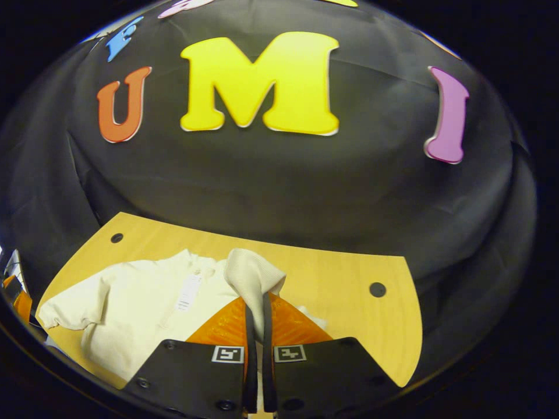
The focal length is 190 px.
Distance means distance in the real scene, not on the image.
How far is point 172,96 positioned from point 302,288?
64.0 cm

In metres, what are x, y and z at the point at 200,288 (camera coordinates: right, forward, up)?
(-0.185, 0.382, -0.215)

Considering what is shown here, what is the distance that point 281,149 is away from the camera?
387 mm

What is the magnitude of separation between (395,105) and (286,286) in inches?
21.22

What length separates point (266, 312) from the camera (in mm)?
107

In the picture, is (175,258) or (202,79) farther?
(175,258)

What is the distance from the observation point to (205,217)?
550mm

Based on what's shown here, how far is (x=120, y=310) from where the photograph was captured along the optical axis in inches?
10.22

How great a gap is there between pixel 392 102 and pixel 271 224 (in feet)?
1.561

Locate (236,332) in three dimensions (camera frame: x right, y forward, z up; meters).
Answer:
(-0.022, 0.081, -0.078)

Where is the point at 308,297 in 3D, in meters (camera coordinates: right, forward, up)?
(0.074, 0.395, -0.235)

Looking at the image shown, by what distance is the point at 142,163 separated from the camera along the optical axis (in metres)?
0.458

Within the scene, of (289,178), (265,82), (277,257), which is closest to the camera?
(265,82)

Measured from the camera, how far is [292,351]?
6.1 cm

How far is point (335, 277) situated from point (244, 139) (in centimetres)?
44.8

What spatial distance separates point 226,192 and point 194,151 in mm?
153

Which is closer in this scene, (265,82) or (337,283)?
(265,82)

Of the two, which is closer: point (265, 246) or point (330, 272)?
point (330, 272)

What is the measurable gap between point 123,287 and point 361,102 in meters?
0.742

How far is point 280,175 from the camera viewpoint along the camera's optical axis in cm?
42.7

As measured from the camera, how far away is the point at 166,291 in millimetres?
351

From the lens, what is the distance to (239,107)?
0.338 m

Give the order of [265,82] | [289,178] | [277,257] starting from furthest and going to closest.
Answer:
[277,257], [289,178], [265,82]
